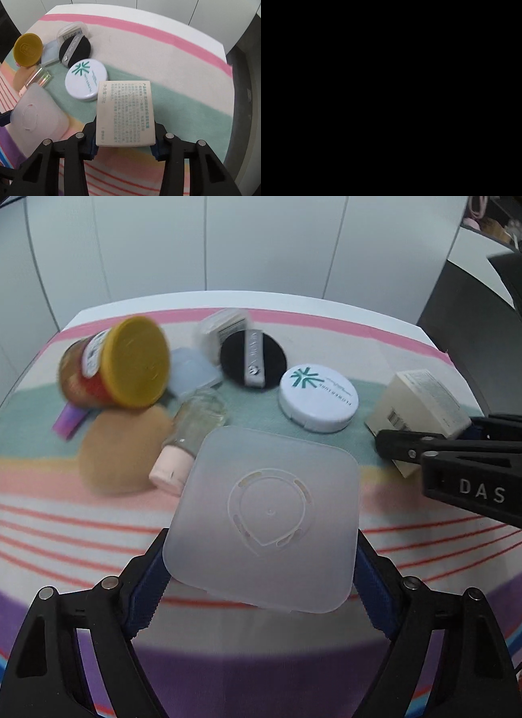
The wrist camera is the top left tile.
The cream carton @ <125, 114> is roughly 4.2 cm across.
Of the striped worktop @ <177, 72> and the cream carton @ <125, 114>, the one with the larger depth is the striped worktop.
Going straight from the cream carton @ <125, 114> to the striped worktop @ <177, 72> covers 11.0 cm.
